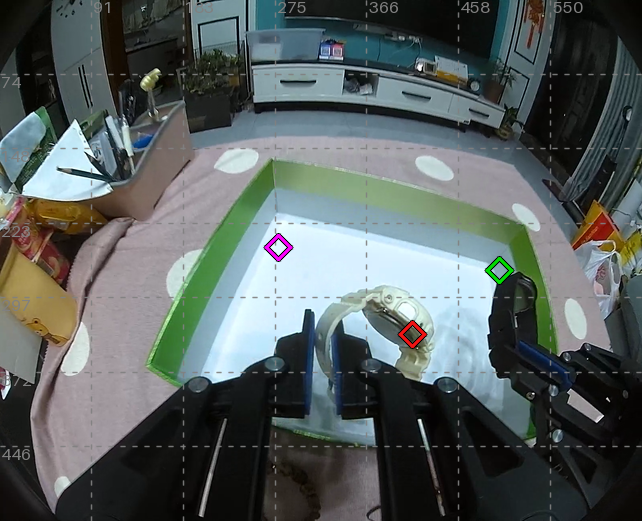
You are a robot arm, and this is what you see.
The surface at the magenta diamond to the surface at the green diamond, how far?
251 mm
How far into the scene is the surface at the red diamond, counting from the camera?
109 mm
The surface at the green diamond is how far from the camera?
229 mm
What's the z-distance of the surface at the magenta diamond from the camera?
247 mm
